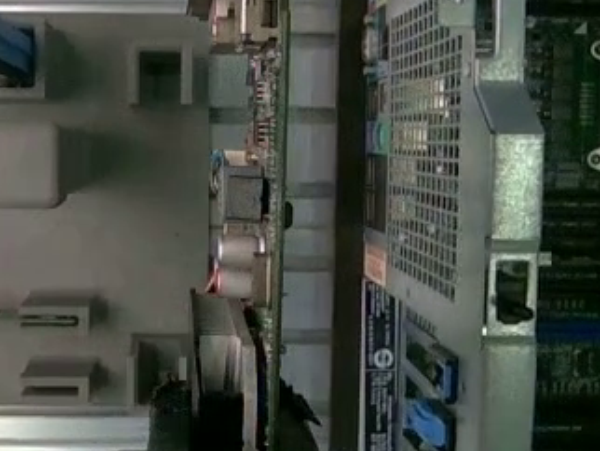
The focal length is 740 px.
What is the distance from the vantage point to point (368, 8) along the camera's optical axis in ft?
1.220

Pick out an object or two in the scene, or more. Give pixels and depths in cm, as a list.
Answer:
- gpu (235, 349): 13.5 cm

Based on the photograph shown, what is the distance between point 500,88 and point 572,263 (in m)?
0.185

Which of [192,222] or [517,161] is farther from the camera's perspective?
[192,222]

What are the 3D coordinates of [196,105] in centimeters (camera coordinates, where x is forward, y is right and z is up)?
(37.9, -5.4, 6.3)

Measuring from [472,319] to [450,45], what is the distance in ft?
0.315

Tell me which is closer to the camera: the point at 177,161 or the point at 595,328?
the point at 177,161

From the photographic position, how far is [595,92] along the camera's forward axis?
15.57 inches

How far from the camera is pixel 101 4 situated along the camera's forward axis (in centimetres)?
37.2

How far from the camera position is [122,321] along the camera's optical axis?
385 mm

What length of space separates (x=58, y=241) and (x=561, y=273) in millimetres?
262

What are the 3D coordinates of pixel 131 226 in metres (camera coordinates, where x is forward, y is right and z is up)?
(0.381, -0.089, -0.001)

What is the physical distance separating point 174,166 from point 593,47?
223 mm

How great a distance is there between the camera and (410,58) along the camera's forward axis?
0.313 meters

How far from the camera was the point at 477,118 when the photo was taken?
24.4cm

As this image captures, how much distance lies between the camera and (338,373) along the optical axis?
0.396 metres

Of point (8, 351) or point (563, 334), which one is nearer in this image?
point (8, 351)

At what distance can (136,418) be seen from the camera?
0.396 metres
